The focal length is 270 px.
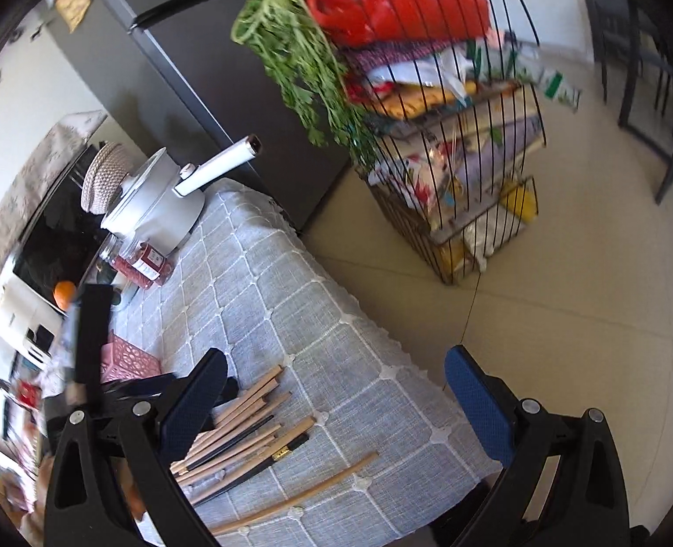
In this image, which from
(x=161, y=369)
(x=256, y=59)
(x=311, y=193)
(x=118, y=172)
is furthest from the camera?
(x=311, y=193)

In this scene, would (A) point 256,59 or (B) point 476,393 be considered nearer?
(B) point 476,393

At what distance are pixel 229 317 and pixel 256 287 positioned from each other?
57 mm

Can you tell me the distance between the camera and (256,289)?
349 millimetres

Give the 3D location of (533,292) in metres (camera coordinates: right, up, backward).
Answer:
(0.431, -0.041, -0.475)

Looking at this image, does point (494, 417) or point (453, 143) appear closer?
point (494, 417)

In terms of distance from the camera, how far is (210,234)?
0.495 meters

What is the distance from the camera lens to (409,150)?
0.331 metres

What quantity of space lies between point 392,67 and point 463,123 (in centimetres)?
12.2

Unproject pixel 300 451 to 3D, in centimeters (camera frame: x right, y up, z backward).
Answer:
(-3.2, -16.0, -20.4)

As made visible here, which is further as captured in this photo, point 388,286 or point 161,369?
point 388,286

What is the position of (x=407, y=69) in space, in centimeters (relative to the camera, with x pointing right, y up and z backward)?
(8.3, 24.1, -24.4)

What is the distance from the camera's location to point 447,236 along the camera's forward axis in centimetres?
38.8

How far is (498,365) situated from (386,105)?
0.494 metres

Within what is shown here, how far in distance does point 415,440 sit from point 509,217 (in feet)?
1.643

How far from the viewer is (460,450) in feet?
0.507

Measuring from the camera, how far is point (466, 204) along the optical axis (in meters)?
0.375

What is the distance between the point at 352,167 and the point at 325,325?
83.7 centimetres

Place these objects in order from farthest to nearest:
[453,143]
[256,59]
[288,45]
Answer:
[256,59] → [453,143] → [288,45]

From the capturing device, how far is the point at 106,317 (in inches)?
5.28

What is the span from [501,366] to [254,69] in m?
0.906

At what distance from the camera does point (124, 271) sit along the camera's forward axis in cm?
46.3

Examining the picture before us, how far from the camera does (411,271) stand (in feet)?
2.099
